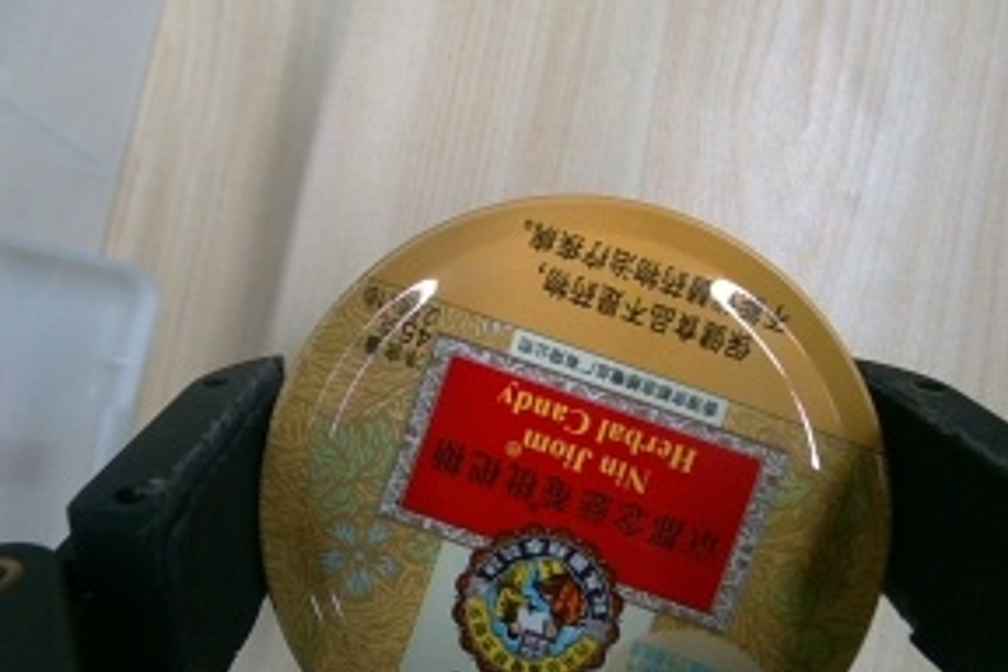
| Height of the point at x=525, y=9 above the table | 0.000 metres. |
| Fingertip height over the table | 0.075 metres. |
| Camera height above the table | 0.188 metres. |
